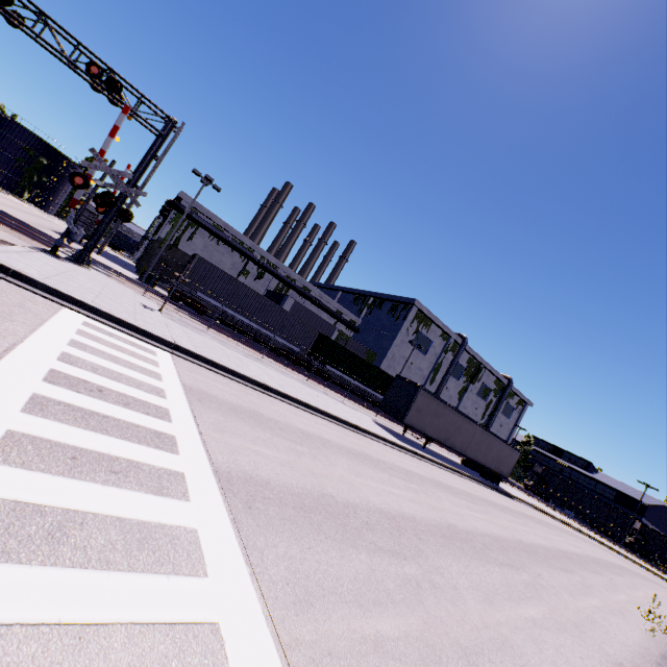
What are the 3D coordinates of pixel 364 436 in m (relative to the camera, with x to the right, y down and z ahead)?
(1.47, 4.92, 15.97)

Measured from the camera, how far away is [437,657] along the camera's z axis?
3619mm

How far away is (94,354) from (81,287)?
629 cm

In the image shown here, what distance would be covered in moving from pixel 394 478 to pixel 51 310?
10561mm

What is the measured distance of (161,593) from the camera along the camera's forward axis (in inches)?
101

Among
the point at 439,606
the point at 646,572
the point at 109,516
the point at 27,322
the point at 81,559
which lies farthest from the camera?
the point at 646,572

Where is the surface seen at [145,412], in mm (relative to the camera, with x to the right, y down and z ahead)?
(-3083, 1289, 5465)

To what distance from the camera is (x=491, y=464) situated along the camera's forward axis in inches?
1109

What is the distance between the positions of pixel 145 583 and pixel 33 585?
72 cm

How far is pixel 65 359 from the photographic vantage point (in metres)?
5.73

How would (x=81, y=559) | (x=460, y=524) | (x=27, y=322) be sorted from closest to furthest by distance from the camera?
(x=81, y=559), (x=27, y=322), (x=460, y=524)

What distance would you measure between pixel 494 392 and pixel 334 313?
3501cm

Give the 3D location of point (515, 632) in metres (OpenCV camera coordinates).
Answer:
(2.83, 4.64, 5.18)

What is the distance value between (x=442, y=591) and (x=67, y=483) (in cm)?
531

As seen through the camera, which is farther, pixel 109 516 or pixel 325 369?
pixel 325 369

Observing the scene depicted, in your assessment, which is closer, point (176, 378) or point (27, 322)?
point (27, 322)

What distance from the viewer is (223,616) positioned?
2.68 metres

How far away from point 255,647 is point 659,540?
65486 mm

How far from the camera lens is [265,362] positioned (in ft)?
74.4

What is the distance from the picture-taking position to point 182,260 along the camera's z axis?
40344 mm

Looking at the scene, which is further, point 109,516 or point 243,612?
point 109,516

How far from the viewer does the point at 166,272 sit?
3972 centimetres

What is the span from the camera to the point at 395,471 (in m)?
12.0
